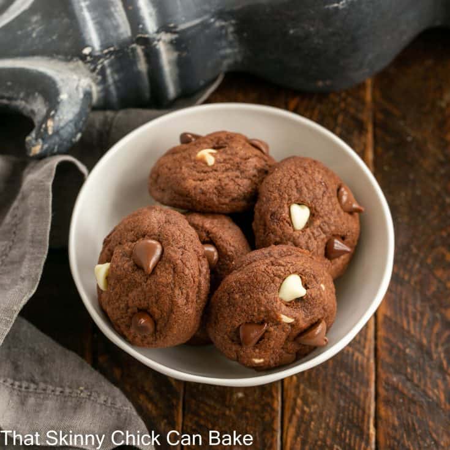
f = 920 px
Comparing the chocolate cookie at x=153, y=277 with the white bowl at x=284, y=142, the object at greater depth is the white bowl.
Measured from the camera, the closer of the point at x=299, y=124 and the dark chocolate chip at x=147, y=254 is the dark chocolate chip at x=147, y=254.
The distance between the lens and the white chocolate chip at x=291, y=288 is 389 millimeters.
